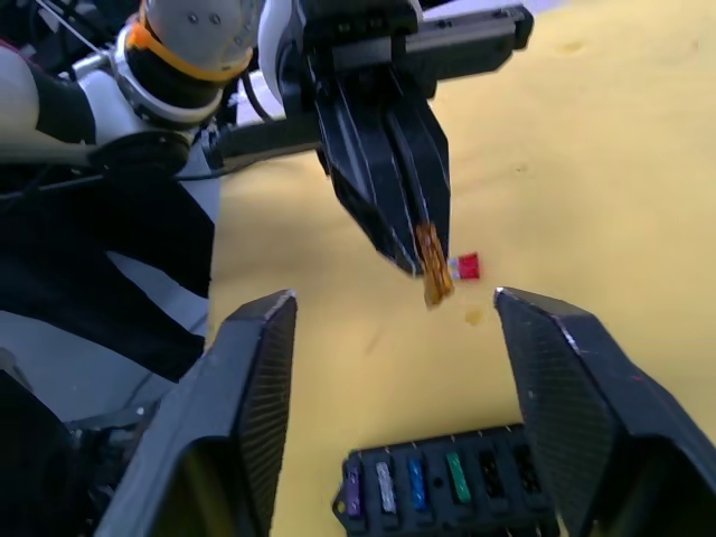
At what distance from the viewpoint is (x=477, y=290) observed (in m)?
0.266

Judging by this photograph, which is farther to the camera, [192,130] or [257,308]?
[192,130]

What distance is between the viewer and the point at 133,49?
24.1 centimetres

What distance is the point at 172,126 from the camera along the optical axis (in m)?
0.288

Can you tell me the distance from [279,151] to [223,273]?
8.03 inches

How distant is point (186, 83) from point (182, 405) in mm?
244

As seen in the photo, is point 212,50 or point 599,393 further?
point 212,50

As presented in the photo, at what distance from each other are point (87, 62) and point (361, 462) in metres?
0.304

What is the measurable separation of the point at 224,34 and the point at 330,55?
11.1 cm

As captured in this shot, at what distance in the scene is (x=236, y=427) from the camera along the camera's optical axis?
0.190 feet

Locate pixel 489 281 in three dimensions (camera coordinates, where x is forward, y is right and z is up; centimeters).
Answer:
(26.7, 8.1, -0.9)

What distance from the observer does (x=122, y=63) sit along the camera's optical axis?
24.9 cm

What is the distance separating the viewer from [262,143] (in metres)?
0.155

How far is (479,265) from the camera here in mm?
275

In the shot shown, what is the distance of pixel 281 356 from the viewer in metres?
0.080

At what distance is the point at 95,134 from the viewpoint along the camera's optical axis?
29.0cm

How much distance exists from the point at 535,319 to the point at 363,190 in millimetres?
62

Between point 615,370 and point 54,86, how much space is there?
1.080 feet

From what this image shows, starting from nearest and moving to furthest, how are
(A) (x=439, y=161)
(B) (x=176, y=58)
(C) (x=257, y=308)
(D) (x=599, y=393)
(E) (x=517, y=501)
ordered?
(D) (x=599, y=393), (C) (x=257, y=308), (A) (x=439, y=161), (E) (x=517, y=501), (B) (x=176, y=58)

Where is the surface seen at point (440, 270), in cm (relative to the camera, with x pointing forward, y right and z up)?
(11.5, 2.2, -0.1)

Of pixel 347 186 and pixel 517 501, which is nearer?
pixel 347 186

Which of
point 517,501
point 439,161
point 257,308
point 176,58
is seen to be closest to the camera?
point 257,308

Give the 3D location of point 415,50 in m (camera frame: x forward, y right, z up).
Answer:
(0.151, 0.021, 0.075)
